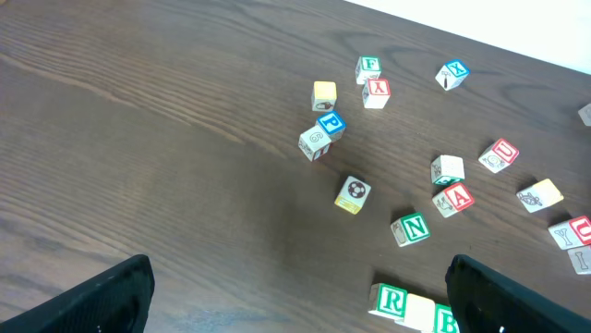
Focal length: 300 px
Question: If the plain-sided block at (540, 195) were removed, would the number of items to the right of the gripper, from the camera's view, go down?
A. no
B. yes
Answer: B.

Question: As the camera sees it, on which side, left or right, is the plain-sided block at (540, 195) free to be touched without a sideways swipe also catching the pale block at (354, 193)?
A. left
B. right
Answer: B.

